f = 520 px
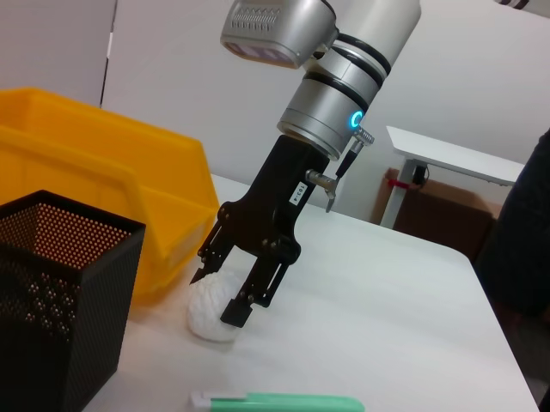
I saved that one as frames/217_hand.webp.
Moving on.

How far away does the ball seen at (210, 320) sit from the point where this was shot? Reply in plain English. The distance between the camera and the ball seen at (210, 320) comes out to 41 cm.
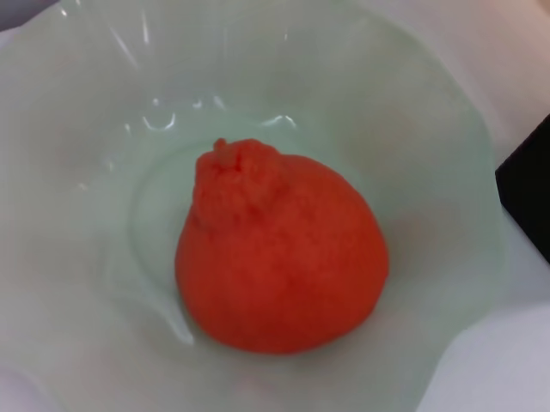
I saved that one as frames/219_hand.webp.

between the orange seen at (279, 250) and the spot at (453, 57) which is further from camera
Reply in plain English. Comparing the spot at (453, 57) and the orange seen at (279, 250), the more distant object is the spot at (453, 57).
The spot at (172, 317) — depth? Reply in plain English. The spot at (172, 317) is at a depth of 22 cm.
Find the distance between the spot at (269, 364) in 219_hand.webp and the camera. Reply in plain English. The spot at (269, 364) in 219_hand.webp appears at a camera distance of 22 cm.
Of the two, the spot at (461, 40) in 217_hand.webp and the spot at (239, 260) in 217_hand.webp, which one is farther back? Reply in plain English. Of the spot at (461, 40) in 217_hand.webp and the spot at (239, 260) in 217_hand.webp, the more remote from the camera is the spot at (461, 40) in 217_hand.webp.
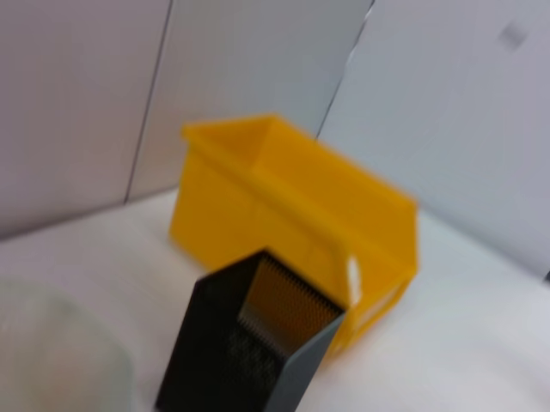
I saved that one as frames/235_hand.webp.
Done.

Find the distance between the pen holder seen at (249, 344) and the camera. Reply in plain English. In this image, the depth of the pen holder seen at (249, 344) is roughly 29 cm.
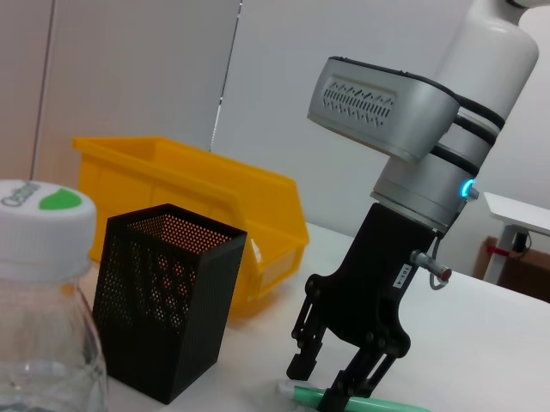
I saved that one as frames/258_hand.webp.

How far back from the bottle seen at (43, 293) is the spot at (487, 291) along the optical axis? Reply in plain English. Relative to the camera, the spot at (487, 291) is deeper than the bottle seen at (43, 293) by 62 cm.
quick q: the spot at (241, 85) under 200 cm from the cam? Yes.
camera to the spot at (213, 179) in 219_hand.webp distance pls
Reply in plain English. From where the picture was taken, the spot at (213, 179) in 219_hand.webp is about 18 cm away.
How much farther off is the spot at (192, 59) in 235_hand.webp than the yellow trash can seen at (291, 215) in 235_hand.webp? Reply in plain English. The distance from the camera to the spot at (192, 59) in 235_hand.webp exceeds that to the yellow trash can seen at (291, 215) in 235_hand.webp by 9 cm.
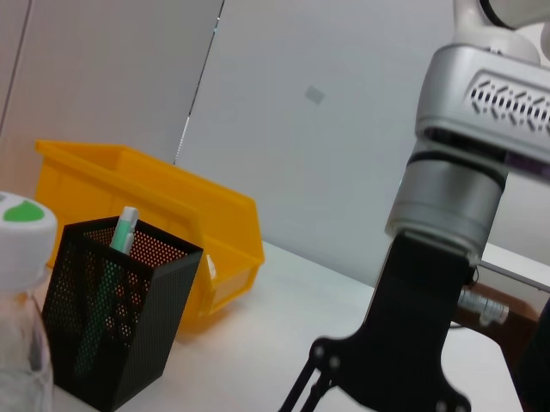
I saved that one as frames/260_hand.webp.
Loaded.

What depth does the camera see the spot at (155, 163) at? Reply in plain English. The photo places the spot at (155, 163) at a depth of 62 cm.
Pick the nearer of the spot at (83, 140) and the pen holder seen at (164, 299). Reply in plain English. Looking at the spot at (83, 140) and the pen holder seen at (164, 299), what sits nearer the lens is the pen holder seen at (164, 299).
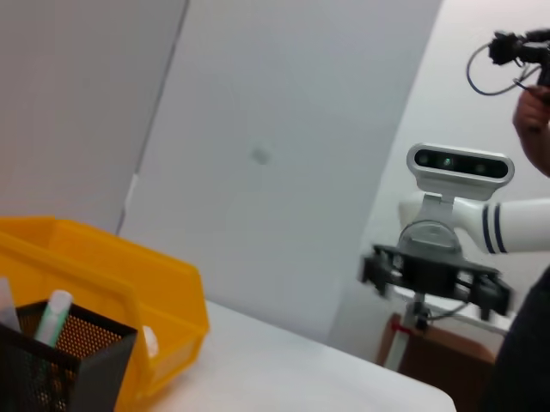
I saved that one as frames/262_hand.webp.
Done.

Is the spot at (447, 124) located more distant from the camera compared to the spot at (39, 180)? Yes.
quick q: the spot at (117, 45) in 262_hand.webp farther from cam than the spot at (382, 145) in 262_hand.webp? No.
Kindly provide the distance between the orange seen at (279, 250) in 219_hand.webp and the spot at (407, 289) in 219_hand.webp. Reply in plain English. The spot at (407, 289) in 219_hand.webp lies at a distance from the orange seen at (279, 250) in 219_hand.webp of about 7 cm.
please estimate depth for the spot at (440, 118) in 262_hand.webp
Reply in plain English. The distance between the lens and the spot at (440, 118) in 262_hand.webp is 271 cm.
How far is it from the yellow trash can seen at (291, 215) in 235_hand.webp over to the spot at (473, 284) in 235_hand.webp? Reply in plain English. In the real scene, the yellow trash can seen at (291, 215) in 235_hand.webp and the spot at (473, 284) in 235_hand.webp are separated by 35 cm, point to point.
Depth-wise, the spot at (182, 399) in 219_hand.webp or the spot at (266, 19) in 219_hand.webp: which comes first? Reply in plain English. When the spot at (182, 399) in 219_hand.webp and the spot at (266, 19) in 219_hand.webp are compared by distance to the camera, the closer is the spot at (182, 399) in 219_hand.webp.
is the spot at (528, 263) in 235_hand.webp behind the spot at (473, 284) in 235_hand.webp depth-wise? Yes.
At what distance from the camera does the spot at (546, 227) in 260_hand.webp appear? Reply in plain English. The estimated depth of the spot at (546, 227) in 260_hand.webp from the camera is 266 cm.
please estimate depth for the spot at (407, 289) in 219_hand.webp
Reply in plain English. Seen from the camera, the spot at (407, 289) in 219_hand.webp lies at a depth of 22 cm.
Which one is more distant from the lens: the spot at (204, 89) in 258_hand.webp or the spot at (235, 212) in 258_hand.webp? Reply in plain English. Between the spot at (235, 212) in 258_hand.webp and the spot at (204, 89) in 258_hand.webp, the one that lies farther from the camera is the spot at (204, 89) in 258_hand.webp.
